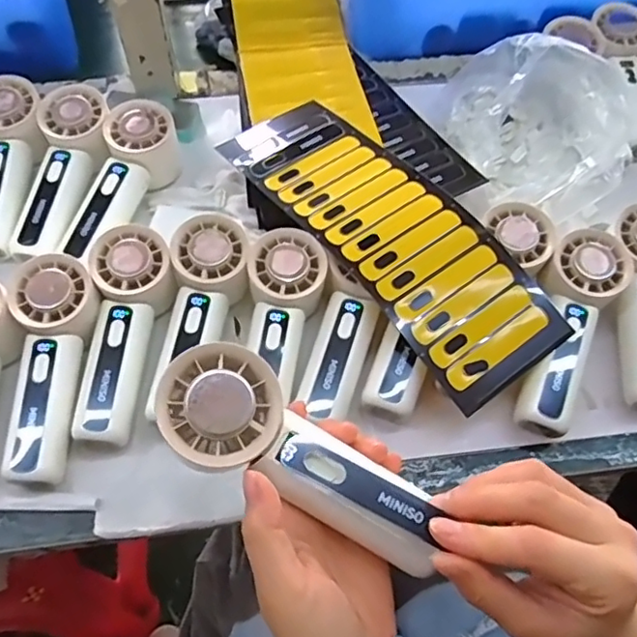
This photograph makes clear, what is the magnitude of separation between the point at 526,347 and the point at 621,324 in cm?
8.9

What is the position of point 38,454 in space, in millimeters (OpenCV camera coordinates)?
(-181, 88, 379)

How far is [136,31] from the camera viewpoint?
21.33 inches

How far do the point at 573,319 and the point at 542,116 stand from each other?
0.25 m

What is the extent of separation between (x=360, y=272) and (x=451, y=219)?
87 mm

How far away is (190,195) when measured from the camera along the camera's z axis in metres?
0.52

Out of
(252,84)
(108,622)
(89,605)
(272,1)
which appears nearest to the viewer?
(252,84)

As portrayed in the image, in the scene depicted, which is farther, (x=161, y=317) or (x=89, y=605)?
(x=89, y=605)

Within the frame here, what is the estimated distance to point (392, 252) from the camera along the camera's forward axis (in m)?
0.43

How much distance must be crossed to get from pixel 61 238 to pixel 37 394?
5.51 inches

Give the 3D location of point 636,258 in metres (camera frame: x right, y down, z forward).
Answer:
(0.243, -0.045, 0.459)

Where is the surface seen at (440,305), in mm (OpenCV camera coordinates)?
(86, -8, 424)

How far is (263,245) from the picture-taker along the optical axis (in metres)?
0.44

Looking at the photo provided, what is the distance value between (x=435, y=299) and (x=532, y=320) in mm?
74

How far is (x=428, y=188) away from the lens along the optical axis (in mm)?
472

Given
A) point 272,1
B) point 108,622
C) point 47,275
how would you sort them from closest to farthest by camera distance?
point 47,275
point 272,1
point 108,622

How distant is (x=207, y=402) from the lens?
0.876 feet

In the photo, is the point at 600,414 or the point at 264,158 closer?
the point at 600,414

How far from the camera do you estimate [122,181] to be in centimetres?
49.0

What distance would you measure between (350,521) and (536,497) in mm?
85

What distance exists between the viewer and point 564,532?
25.1 centimetres

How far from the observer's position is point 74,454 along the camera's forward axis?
0.41 m

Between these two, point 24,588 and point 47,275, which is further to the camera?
point 24,588
